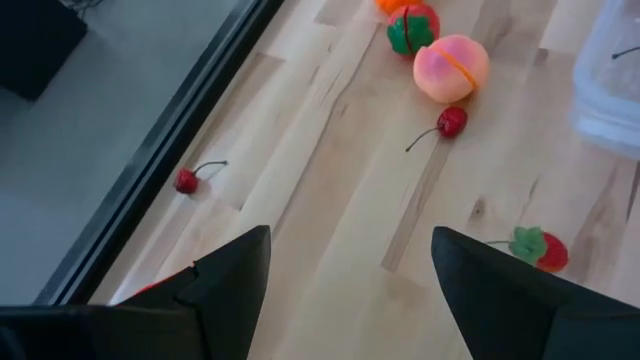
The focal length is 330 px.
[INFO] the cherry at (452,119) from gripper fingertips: 184 mm.
